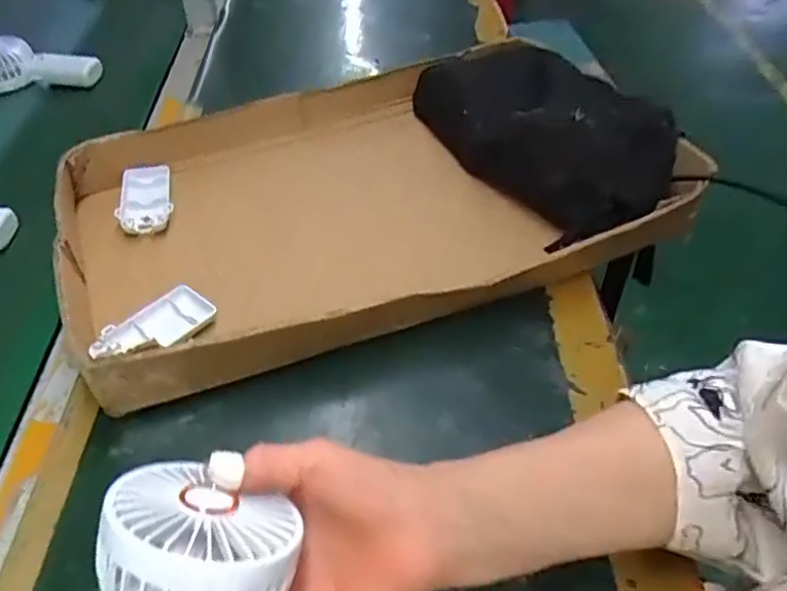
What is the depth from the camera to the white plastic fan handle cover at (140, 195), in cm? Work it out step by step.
Opposite edges: (143, 166), (143, 235)
True size parallel to the image plane ≈ 6.5 cm
Size in pixels = 235 - 166 = 69 px
Focal length ≈ 620 px
Distance = focal length * true size / size in pixels = 620 * 6.5 / 69 = 58.4 cm
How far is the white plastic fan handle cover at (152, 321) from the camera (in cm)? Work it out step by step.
Opposite edges: (92, 359), (203, 295)
True size parallel to the image plane ≈ 9.8 cm
Size in pixels = sqrt((203 - 92)^2 + (359 - 295)^2) = 128 px
Distance = focal length * true size / size in pixels = 620 * 9.8 / 128 = 47.5 cm
